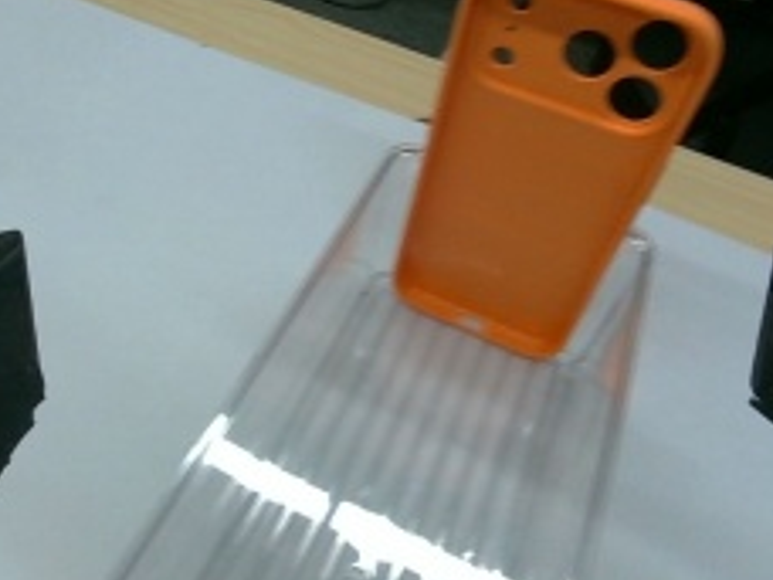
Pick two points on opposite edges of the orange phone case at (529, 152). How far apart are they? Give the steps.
Real size ≈ 7.4 cm
Endpoints: (436, 121), (648, 191)
Apparent size = √((648 - 436)² + (191 - 121)²) = 223 px
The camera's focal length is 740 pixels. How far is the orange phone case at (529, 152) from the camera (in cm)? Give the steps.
Depth = focal length · real size / apparent size = 740 · 7.4 / 223 = 24.6 cm
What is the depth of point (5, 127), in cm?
37.4
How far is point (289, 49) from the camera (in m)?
0.484
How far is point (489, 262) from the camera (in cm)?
28.8
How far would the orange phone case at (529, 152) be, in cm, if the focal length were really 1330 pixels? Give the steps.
Depth = focal length · real size / apparent size = 1330 · 7.4 / 223 = 44.1 cm
